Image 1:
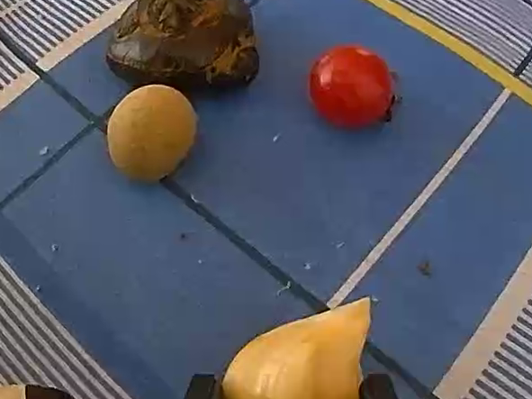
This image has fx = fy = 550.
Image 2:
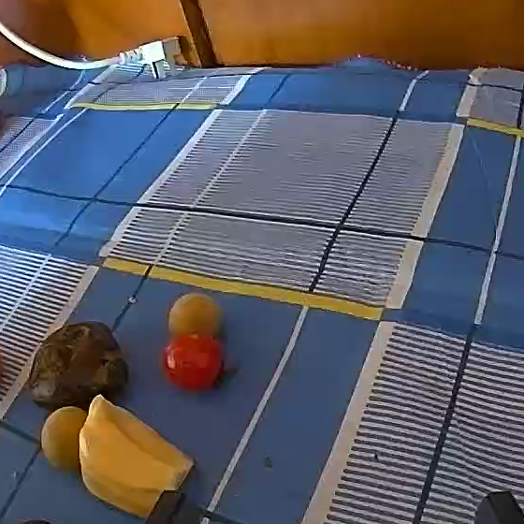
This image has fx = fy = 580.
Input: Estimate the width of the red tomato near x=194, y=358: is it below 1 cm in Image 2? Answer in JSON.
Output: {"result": false}
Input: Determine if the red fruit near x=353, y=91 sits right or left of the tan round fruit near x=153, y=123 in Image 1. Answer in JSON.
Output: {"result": "right"}
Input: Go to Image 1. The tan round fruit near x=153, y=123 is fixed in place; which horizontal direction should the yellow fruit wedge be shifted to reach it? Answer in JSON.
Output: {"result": "left"}
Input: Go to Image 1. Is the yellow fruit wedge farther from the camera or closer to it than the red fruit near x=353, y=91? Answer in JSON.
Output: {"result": "closer"}
